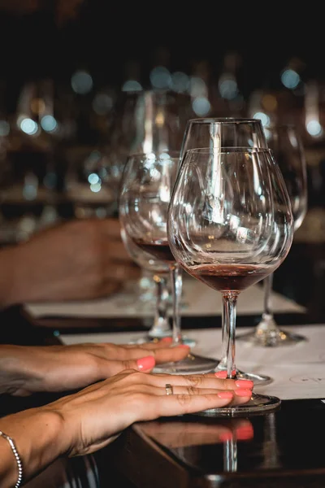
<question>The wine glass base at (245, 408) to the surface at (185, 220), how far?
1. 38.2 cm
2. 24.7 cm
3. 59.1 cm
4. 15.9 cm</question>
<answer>4</answer>
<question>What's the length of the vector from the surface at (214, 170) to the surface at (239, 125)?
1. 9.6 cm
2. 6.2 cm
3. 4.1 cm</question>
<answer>1</answer>
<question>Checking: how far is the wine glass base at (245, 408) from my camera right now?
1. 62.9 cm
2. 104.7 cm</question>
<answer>2</answer>
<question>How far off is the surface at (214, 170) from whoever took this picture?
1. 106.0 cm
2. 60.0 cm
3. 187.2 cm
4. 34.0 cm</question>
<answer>1</answer>
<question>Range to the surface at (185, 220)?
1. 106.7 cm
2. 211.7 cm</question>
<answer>1</answer>
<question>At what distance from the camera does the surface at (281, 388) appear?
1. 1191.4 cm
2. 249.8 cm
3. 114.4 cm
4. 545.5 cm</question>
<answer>3</answer>
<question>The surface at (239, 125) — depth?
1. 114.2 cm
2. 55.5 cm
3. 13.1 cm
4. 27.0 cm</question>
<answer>1</answer>
